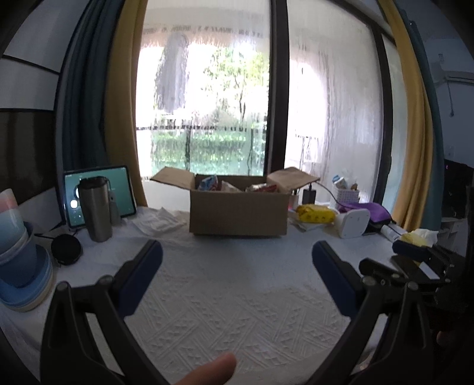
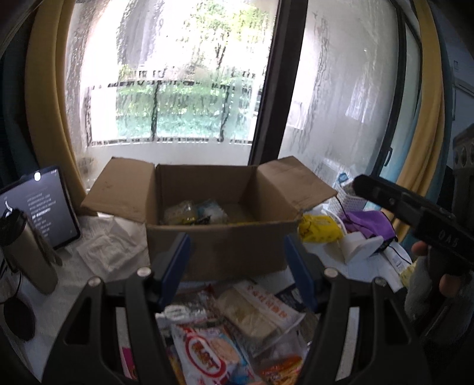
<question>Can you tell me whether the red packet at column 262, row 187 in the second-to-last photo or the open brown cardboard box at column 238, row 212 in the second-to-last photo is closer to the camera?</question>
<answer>The open brown cardboard box</answer>
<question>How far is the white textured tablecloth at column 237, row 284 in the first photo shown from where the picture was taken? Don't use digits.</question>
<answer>Thirty-two centimetres</answer>
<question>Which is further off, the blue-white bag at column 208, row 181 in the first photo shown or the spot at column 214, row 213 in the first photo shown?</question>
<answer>The blue-white bag at column 208, row 181 in the first photo shown</answer>
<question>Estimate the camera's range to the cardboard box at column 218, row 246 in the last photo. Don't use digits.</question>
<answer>Twenty-eight centimetres</answer>
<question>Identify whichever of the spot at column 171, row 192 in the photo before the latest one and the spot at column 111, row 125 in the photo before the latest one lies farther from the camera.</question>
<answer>The spot at column 171, row 192 in the photo before the latest one</answer>
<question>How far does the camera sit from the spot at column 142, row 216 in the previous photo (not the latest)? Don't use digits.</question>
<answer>Fifty-three centimetres</answer>
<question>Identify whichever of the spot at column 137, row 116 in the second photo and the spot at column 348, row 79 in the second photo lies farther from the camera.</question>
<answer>The spot at column 348, row 79 in the second photo</answer>
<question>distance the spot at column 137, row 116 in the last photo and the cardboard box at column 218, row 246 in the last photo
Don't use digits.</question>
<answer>Forty-two centimetres</answer>
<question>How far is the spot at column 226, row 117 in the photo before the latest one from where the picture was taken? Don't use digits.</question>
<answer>Seventy-one centimetres</answer>
